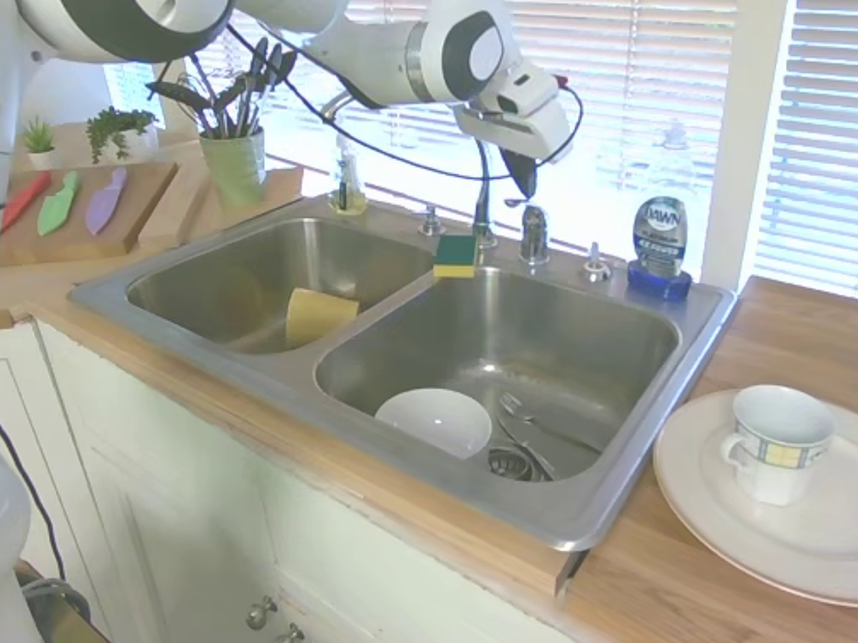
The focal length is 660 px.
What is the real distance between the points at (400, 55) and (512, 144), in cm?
21.6
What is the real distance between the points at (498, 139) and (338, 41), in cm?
27.2
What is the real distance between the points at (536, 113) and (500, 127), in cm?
8.2
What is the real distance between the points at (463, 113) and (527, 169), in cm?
12.0
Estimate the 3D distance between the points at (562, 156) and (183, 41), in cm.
52.8
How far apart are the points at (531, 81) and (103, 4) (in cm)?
53.3
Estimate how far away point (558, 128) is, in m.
0.808
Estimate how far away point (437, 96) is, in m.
0.723
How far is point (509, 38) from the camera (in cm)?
78.8
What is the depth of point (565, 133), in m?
0.816
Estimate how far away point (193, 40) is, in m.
0.384
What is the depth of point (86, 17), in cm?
35.6
